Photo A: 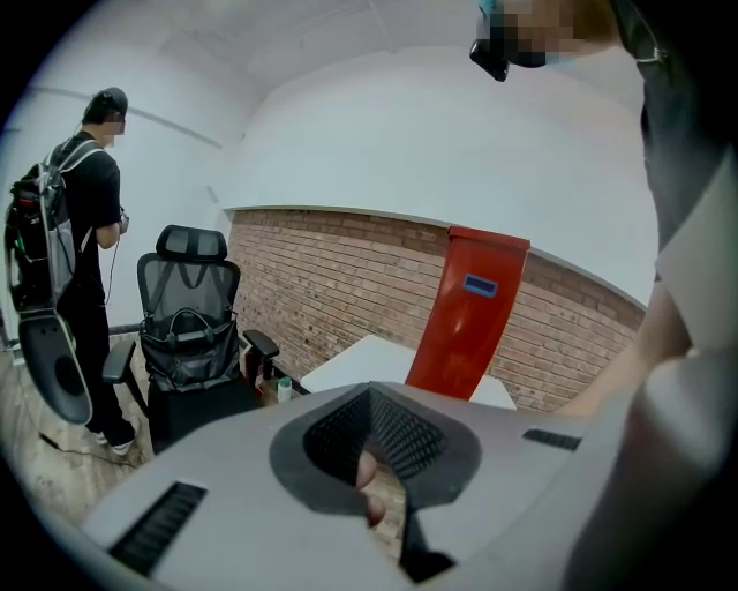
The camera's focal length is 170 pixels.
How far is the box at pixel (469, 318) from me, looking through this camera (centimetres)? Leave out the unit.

37.5

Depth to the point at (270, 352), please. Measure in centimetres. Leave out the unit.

60.2

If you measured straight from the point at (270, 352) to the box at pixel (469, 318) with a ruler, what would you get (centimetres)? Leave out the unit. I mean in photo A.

67.6

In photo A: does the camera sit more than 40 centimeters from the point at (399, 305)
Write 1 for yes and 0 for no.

1

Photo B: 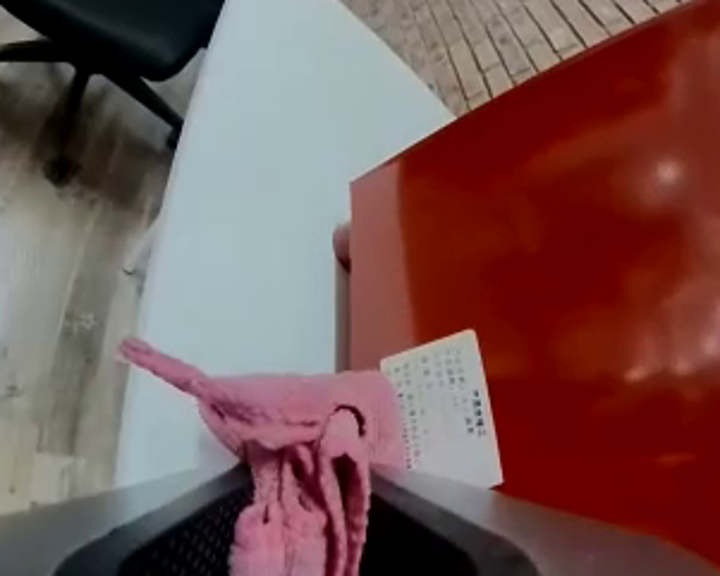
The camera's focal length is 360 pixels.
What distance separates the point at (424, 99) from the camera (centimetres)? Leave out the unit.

42.1

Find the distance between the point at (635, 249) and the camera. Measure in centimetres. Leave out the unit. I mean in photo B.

9.1

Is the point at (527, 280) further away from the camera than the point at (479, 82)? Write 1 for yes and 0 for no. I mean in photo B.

0

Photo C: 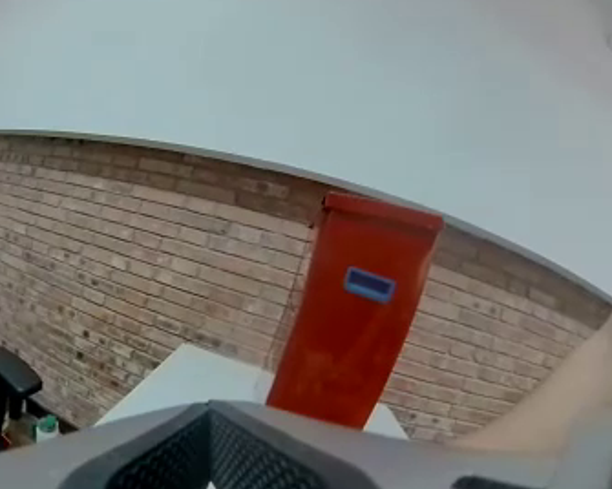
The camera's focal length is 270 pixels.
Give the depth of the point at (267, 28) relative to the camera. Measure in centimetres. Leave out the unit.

86.6

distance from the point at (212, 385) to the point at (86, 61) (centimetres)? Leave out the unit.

136.9

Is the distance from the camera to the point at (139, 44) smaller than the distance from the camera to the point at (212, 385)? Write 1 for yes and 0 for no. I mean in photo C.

0

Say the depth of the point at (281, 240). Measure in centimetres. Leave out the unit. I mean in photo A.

133.8

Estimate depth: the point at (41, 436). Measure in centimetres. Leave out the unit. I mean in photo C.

59.2

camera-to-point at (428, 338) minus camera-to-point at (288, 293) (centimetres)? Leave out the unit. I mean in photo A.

-89.9

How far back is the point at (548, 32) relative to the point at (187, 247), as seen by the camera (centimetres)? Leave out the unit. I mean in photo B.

58.2

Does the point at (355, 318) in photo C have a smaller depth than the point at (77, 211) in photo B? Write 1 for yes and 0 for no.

1

